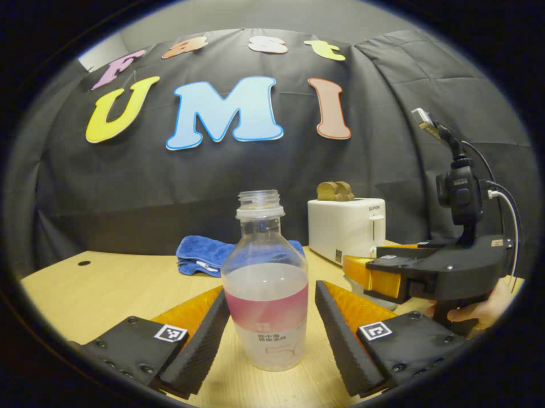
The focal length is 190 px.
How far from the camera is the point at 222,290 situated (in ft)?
0.427

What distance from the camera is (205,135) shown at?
508 mm

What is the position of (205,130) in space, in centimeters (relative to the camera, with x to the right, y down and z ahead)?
(-21.2, -27.0, 50.7)

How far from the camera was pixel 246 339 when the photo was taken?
10.5 cm

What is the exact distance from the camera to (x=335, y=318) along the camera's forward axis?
0.083 meters

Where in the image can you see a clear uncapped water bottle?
(266, 295)

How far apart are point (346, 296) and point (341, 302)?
0.034ft

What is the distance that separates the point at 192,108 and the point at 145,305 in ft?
2.155

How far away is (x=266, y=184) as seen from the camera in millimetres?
531

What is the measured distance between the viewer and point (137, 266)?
16.01 inches

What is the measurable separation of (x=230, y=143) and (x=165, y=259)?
18.24 inches

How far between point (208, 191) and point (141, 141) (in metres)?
0.355

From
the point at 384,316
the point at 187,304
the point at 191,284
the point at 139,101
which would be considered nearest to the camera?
the point at 384,316

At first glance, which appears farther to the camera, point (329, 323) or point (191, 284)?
point (191, 284)

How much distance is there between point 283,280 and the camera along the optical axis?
10.2cm

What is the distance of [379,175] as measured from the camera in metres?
0.585

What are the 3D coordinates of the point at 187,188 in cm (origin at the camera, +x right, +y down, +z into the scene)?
(-25.8, -5.3, 50.9)

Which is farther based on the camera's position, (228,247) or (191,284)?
(228,247)
